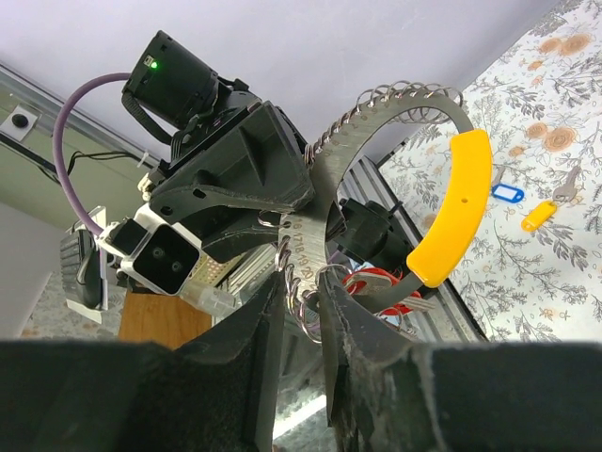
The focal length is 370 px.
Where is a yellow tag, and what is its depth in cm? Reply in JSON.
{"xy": [540, 216], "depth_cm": 47.2}
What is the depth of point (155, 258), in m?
0.262
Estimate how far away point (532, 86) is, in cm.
58.3
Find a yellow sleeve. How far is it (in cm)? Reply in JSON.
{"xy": [453, 201], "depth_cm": 15.9}
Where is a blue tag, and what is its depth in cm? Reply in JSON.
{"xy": [507, 193], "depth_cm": 52.3}
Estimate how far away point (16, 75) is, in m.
0.623
